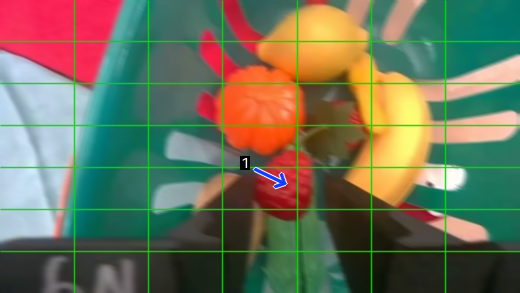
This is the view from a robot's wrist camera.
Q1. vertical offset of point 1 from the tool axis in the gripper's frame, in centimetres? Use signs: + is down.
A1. -0.8

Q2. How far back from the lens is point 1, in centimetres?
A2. 9.8

